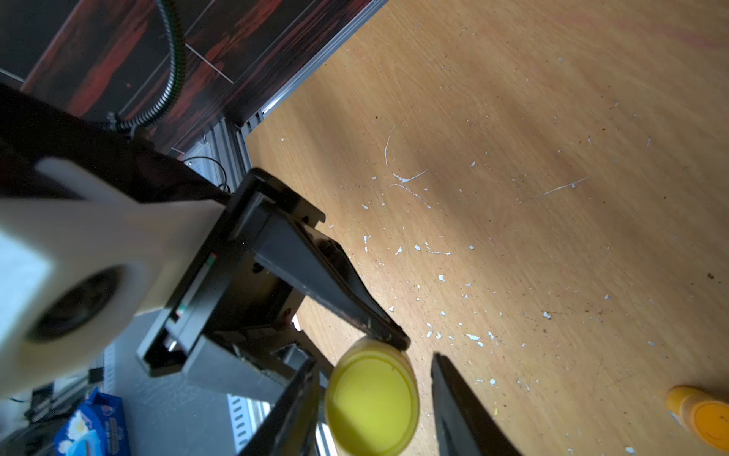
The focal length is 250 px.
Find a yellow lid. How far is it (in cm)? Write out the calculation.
Pixel: (373, 402)
Opposite edges: (325, 397), (418, 397)
Span in pixels = 418 - 325 = 93 px
Actual span ~ 3.2 cm
Distance from the camera = focal length * actual span / span in pixels = 250 * 3.2 / 93 = 8.6 cm
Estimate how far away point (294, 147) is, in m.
0.501
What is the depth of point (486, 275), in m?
0.309
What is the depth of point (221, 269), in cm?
11.2
